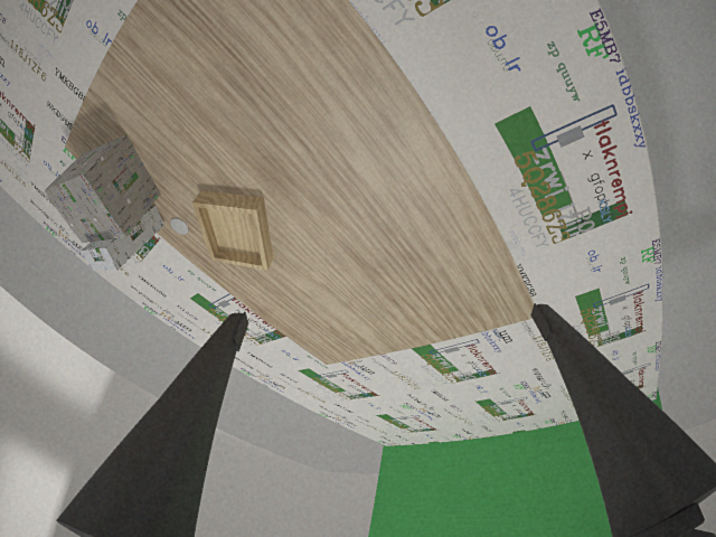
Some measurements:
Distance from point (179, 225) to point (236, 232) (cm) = 8 cm
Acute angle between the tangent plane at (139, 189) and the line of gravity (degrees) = 0 deg
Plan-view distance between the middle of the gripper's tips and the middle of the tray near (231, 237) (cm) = 22 cm
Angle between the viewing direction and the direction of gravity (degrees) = 49 deg
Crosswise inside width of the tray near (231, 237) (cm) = 6 cm
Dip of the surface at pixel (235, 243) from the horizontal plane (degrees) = 0 deg
